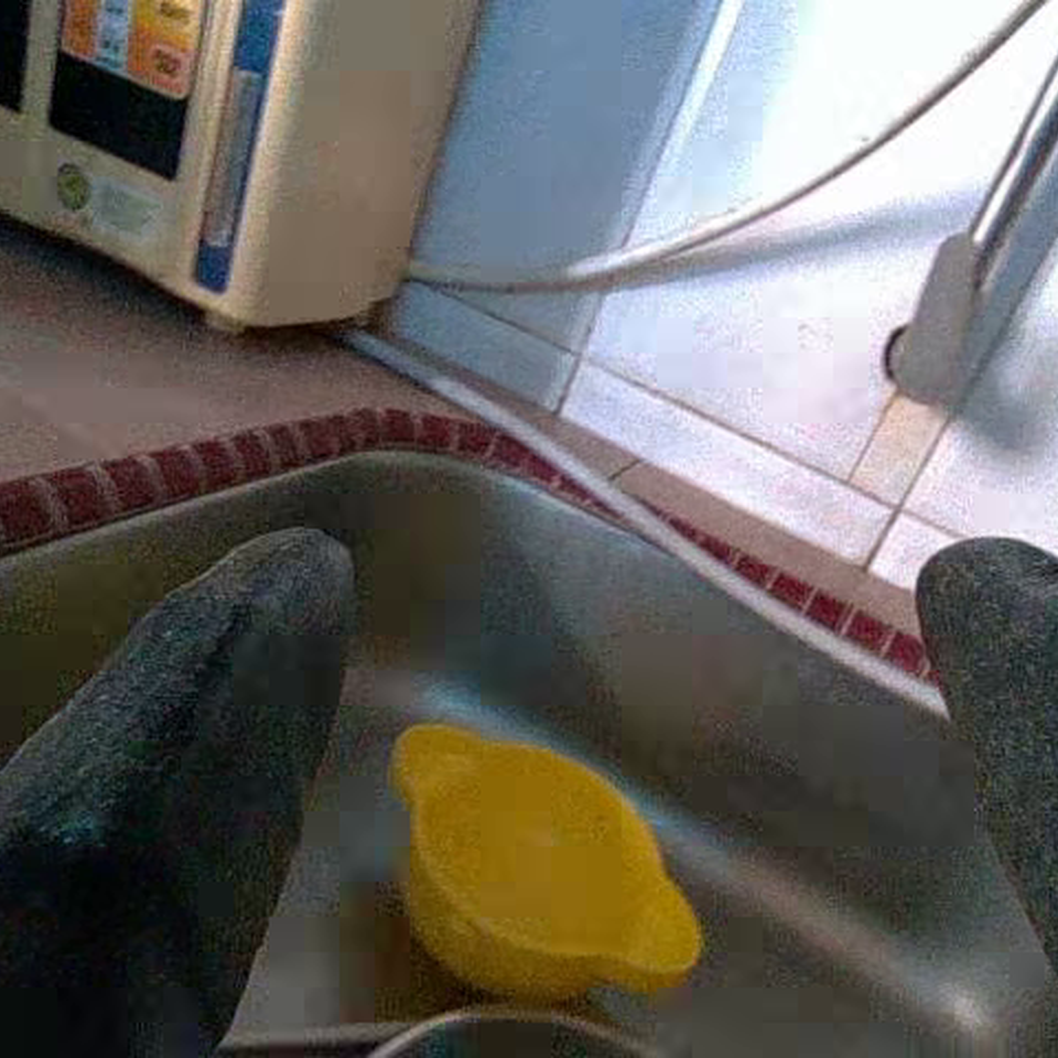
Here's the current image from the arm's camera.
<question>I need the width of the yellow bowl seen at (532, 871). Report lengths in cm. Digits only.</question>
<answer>10.4</answer>
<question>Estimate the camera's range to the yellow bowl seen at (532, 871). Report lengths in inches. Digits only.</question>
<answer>13.1</answer>
